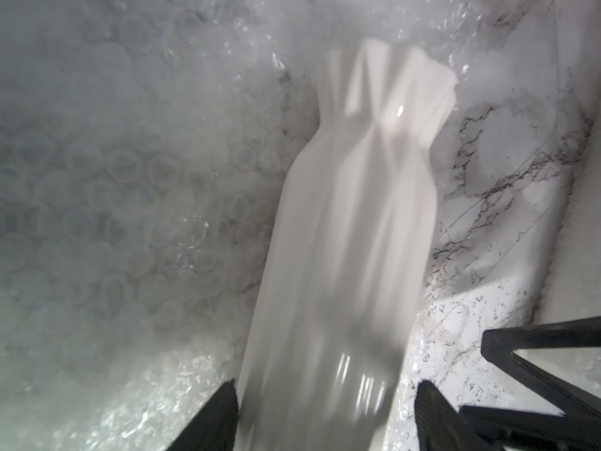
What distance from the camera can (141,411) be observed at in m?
0.11

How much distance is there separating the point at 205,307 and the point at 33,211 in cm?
6.1

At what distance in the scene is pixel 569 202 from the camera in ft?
0.69

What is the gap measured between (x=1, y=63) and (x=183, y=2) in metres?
0.05

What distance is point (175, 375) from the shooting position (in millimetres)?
116

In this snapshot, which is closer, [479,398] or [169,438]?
[169,438]

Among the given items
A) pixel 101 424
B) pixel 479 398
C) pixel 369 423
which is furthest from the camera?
pixel 479 398

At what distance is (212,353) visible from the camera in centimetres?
12.1

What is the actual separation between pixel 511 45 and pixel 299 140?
0.498 ft

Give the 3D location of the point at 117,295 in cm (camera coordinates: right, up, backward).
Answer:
(-6.5, -2.3, -10.5)

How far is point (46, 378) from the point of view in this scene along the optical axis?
10.0cm

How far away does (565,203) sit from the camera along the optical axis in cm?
21.7

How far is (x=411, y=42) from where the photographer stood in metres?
0.14

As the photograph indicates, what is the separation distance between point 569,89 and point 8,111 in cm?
30.8

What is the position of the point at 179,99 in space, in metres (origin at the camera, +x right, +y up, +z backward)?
(-0.042, 0.041, -0.104)

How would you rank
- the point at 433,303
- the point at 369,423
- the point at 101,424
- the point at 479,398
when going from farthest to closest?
the point at 479,398, the point at 433,303, the point at 101,424, the point at 369,423

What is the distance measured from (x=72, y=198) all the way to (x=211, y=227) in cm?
4.3

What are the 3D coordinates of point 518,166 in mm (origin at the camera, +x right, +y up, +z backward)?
(150, 38, -187)

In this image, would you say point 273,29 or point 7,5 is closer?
point 7,5

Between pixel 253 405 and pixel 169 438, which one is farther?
pixel 169 438

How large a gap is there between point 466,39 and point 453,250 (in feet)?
0.37

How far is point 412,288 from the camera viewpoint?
0.303 feet

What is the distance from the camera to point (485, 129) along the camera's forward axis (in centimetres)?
16.9
